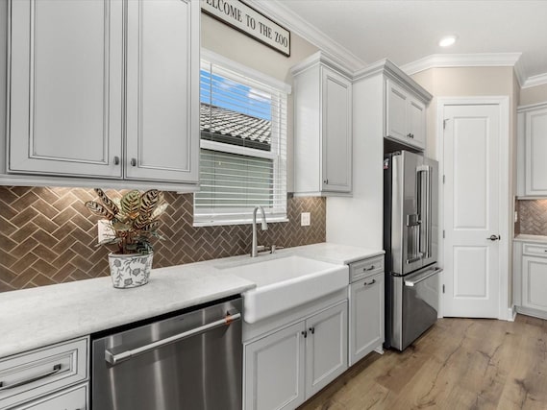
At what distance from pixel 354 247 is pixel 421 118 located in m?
1.67

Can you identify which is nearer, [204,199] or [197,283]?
[197,283]

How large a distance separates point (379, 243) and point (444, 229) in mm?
1262

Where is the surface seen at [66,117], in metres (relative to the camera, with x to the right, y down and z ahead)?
(-0.84, -0.36, 1.16)

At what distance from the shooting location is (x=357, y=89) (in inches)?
104

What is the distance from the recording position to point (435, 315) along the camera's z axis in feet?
9.65

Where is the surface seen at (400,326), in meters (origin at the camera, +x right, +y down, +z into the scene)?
(1.10, 1.05, 2.43)

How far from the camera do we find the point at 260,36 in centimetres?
229

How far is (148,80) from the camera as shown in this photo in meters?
1.38

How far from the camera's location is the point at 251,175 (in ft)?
7.57

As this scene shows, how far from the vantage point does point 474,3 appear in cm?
233

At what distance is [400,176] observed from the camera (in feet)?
7.86

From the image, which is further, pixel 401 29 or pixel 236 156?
pixel 401 29

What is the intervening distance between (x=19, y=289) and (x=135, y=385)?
2.51 feet

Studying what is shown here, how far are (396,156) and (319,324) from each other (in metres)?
1.53

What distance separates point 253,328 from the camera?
1465 mm

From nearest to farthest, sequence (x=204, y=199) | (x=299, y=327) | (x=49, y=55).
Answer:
(x=49, y=55) → (x=299, y=327) → (x=204, y=199)

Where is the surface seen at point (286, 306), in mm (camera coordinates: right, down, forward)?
(74, 559, 1547)

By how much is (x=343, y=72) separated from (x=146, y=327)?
2.43 meters

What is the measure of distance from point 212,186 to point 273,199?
608 mm

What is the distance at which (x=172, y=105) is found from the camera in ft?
4.80

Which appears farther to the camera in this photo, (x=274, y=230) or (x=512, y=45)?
(x=512, y=45)

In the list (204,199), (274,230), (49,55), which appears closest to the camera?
(49,55)
